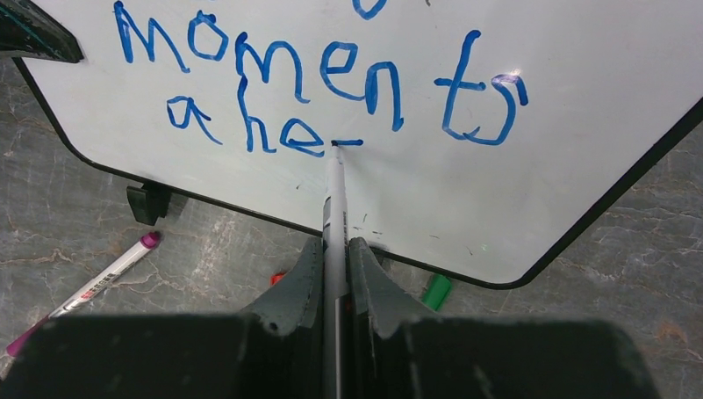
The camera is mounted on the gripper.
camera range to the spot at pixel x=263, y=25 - 0.146 metres
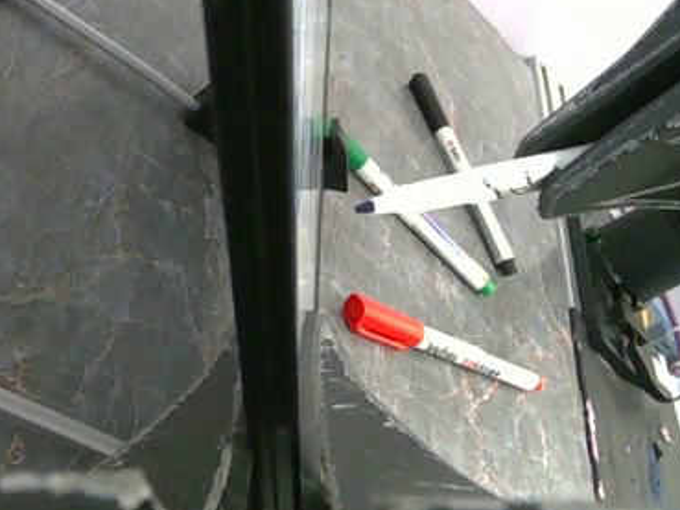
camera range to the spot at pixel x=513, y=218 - 0.528 metres
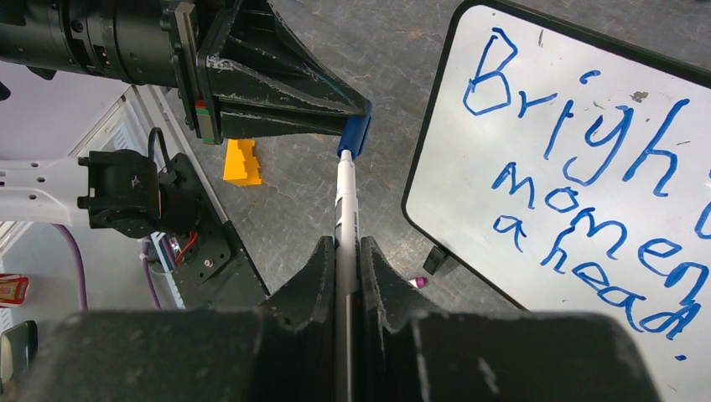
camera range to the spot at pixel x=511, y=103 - 0.231 metres
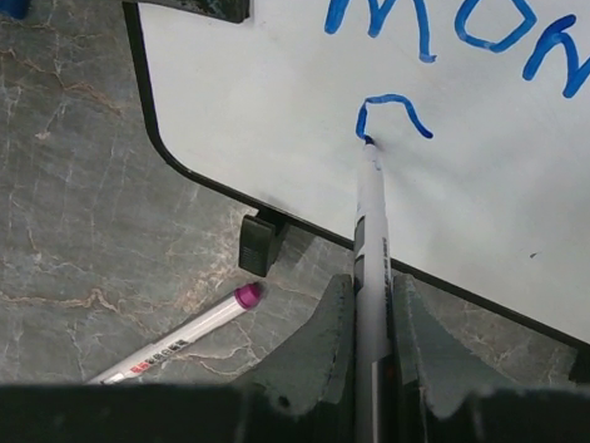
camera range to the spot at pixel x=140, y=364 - 0.265 metres
